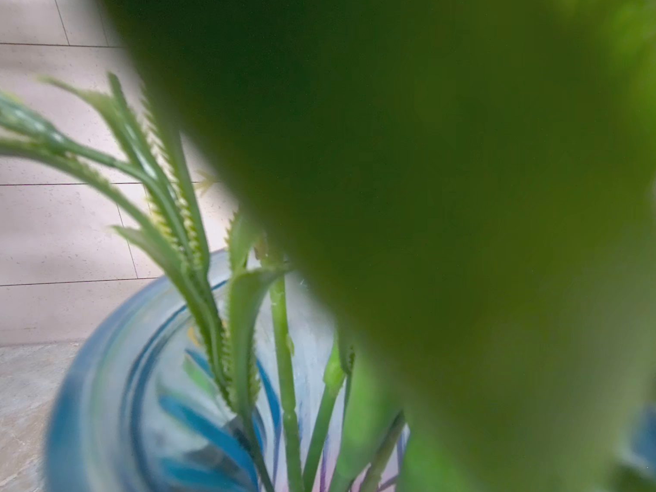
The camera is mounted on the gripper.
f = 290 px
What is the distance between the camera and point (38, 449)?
Approx. 295 mm
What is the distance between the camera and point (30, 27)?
Approx. 323 mm
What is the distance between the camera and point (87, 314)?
Approx. 415 mm
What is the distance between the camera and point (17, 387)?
Approx. 368 mm
